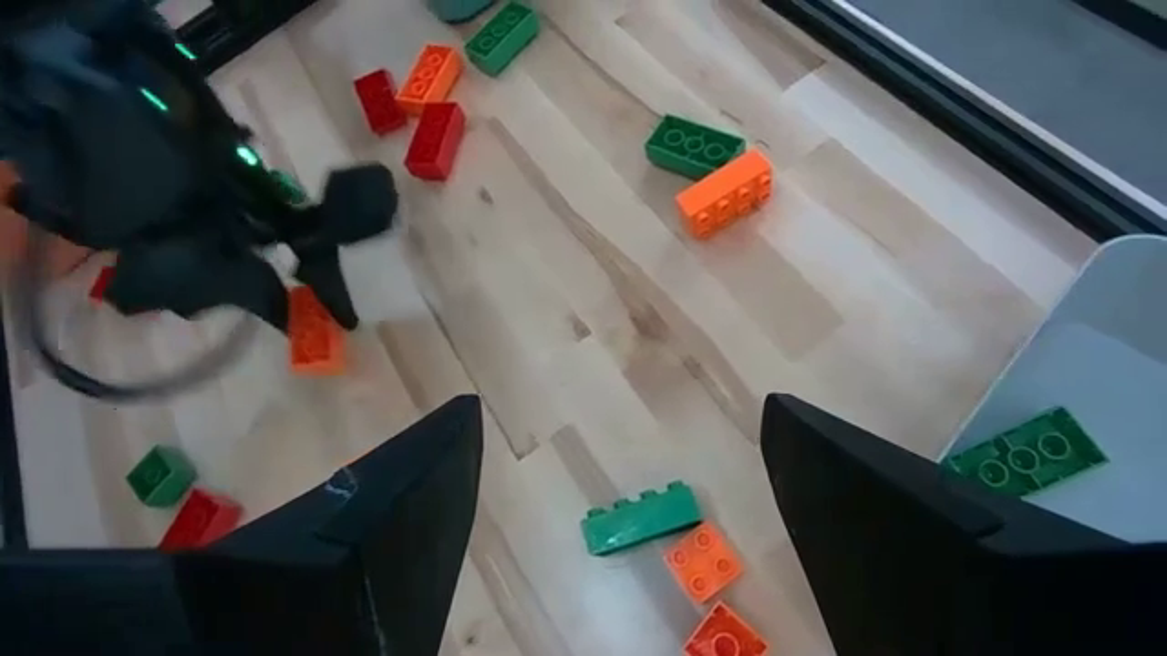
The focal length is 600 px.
After releasing the orange block at (726,194), which way in the camera image should the wrist move to get to the red block at (440,133), right or left?
Answer: Left.
A curtain is lowered over the photo from its top edge. Which of the green block at (639,520) or the red block at (440,133) gets covered first?
Answer: The red block.
Suppose someone insists the green block at (639,520) is not farther from the camera than the red block at (440,133). Are they right or wrong?
Answer: Right.
If they were exactly equal in size, which would fill less of the frame: the green block at (639,520) or the red block at (440,133)?
Answer: The red block.
If you walked around to the far side and faced the camera, would the red block at (440,133) be on your left or right relative to the orange block at (726,194)?
Answer: Right.
